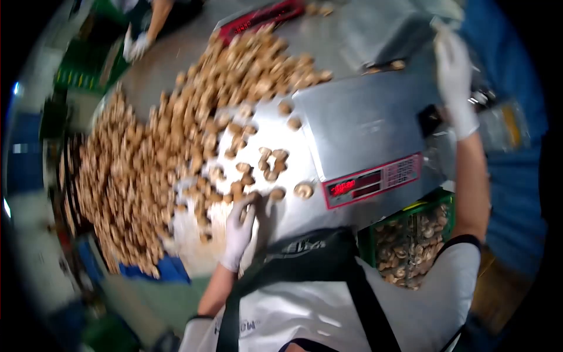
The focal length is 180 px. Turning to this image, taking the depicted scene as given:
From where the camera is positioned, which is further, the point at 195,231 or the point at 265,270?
the point at 195,231

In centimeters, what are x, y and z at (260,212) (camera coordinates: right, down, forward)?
(-5.5, 10.6, 52.8)

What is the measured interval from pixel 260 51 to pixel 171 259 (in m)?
0.833

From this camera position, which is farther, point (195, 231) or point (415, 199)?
point (195, 231)

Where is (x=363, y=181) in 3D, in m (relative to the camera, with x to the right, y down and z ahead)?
(0.213, 0.013, 0.420)

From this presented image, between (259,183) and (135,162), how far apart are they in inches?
18.49

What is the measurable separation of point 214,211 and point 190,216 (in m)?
0.107

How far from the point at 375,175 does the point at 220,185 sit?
1.480 ft

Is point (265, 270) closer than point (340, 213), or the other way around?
point (265, 270)

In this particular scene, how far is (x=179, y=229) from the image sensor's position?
0.580 m

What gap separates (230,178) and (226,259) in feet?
0.843

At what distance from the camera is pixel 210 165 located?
539mm

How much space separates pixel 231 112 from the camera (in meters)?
0.506

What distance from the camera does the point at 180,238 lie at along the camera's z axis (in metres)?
0.581

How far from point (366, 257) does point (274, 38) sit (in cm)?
77.1

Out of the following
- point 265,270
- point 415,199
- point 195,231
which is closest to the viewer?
point 265,270

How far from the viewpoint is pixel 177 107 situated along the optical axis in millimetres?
463

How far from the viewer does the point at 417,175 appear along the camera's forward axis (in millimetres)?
403

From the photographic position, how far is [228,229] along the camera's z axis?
0.387 meters

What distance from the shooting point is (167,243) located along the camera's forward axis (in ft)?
1.926

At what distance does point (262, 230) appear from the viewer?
1.756ft

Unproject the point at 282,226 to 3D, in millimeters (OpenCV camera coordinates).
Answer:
(12, 148, 520)

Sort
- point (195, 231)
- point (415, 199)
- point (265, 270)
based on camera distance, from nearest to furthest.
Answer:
point (265, 270)
point (415, 199)
point (195, 231)
